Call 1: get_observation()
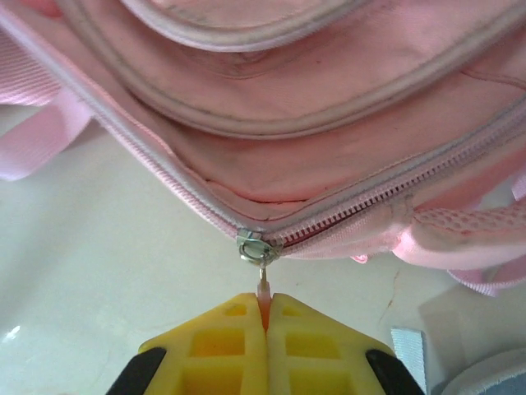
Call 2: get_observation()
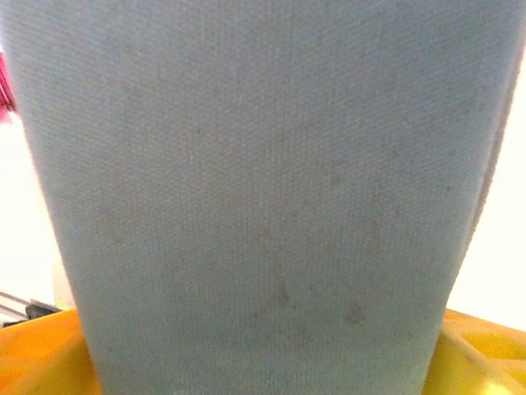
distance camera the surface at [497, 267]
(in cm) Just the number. 18.3
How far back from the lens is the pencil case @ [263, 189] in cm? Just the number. 5.3
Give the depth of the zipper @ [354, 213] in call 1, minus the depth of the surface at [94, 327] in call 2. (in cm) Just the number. 3.7
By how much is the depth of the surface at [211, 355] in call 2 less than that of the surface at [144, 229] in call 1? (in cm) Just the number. 13.6
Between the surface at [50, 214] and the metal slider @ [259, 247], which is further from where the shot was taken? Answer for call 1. surface at [50, 214]
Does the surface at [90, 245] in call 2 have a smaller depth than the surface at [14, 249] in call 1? yes
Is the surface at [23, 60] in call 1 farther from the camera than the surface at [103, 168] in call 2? yes
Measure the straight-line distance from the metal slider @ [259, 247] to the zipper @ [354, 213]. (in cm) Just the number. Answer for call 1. 3.1
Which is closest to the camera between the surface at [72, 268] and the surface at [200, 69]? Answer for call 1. surface at [200, 69]
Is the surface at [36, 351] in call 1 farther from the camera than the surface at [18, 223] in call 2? no
